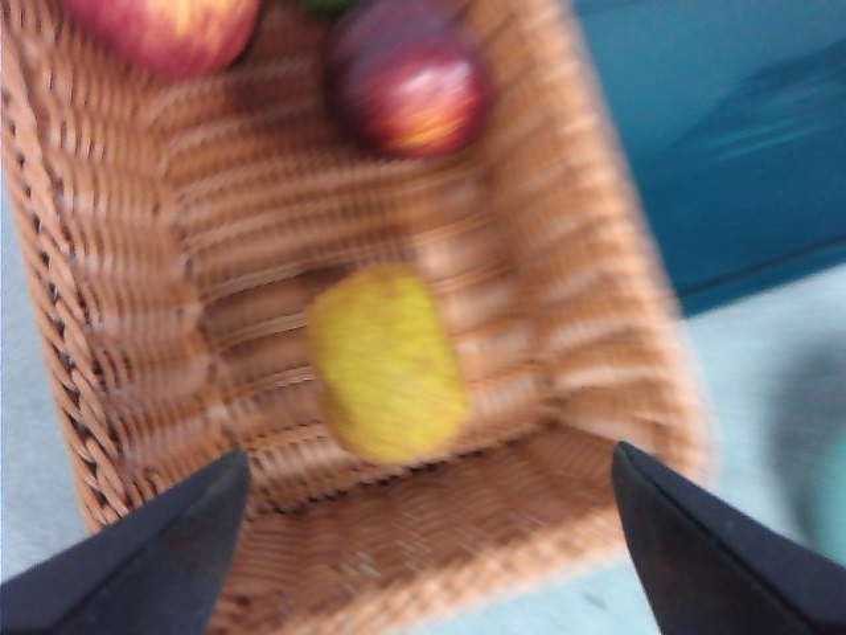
what's the side-to-side gap from the fingers to the red-yellow apple at (175, 39)
(in mm) -> left 91
How far are the fingers' ends from the shallow woven brown wicker basket at (189, 211), in mm? Just the number. -> 177
How far does the TCP still need to travel forward to reach the level of the red-yellow apple at (175, 39), in mm? Just the number. -> 126
